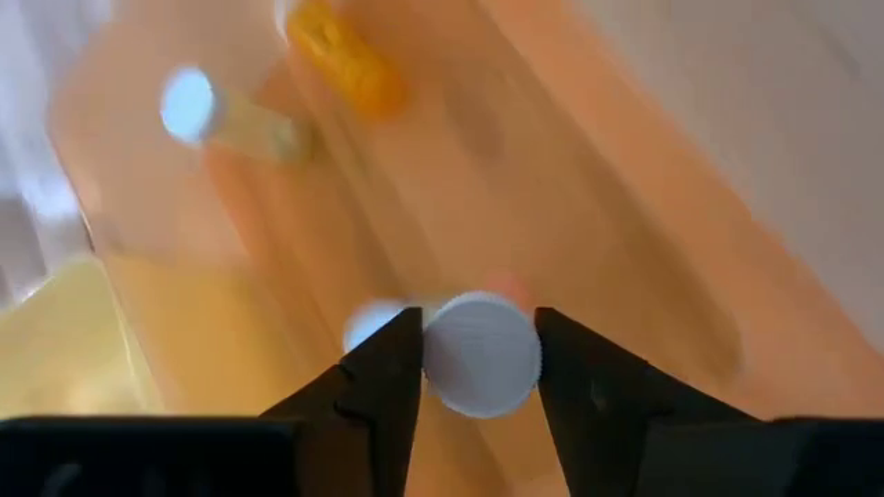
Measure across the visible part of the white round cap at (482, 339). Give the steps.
True size ≈ 2.6 cm
Endpoints: (482, 291), (482, 417)
Apparent size = 417 − 291 = 126 px
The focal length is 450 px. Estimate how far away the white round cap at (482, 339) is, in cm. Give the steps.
Depth = focal length × true size ÷ apparent size = 450 × 2.6 ÷ 126 = 9.3 cm
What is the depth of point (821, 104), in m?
0.151
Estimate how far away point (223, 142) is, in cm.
18.6
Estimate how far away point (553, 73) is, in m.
0.184
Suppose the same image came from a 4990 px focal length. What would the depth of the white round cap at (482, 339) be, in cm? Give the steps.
Depth = focal length × true size ÷ apparent size = 4990 × 2.6 ÷ 126 = 103.0 cm
